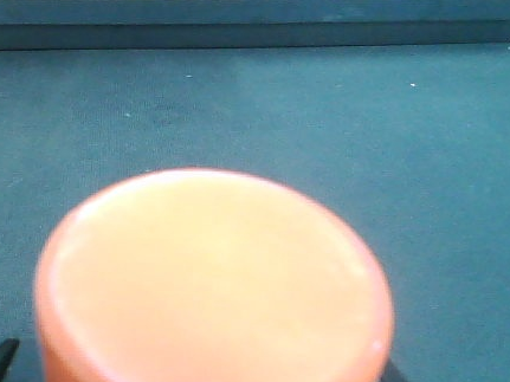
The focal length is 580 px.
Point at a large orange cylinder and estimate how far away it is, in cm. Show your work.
Position in the image: (214, 311)
Edge pixels: (42, 343), (389, 343)
Apparent span = 389 - 42 = 347 px
Physical span ≈ 4.5 cm
Depth = focal length · physical span / apparent span = 580 · 4.5 / 347 = 7.5 cm
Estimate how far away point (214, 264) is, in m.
0.09
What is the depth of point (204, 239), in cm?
8.9
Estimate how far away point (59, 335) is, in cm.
7.4
